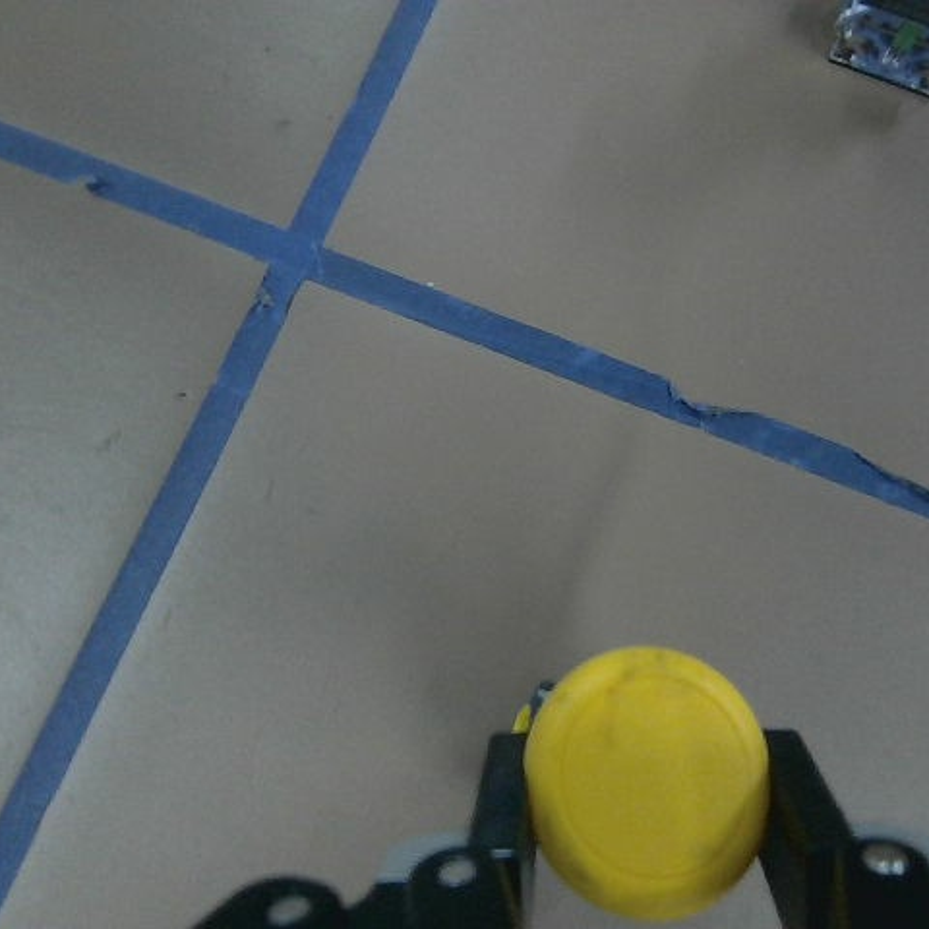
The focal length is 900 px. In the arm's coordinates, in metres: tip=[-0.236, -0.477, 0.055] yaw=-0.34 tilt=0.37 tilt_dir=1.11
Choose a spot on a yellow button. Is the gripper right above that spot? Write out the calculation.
Yellow button: at (643, 746)
Going straight down, the gripper lands at: (643, 788)
Offset right in the picture ≈ -0.002 m
Offset up in the picture ≈ 0.008 m
Picture right, in the arm's axes = (cos(yaw), sin(yaw)) = (cos(-0.34), sin(-0.34)) = (0.943, -0.333)
Picture up, in the arm's axes = (-sin(yaw), cos(yaw)) = (0.333, 0.943)
Move = offset right * picture right + offset up * picture up = -0.002 * (0.943, -0.333) + 0.008 * (0.333, 0.943) = (0.001, 0.008) m
New position = tip + move = (-0.236, -0.477) + (0.001, 0.008) = (-0.235, -0.469) m
Length of the move = sqrt(0.001^2 + 0.008^2) = 0.008 m
Lined up (within 0.02 m)? 0.008 < 0.02, so yes
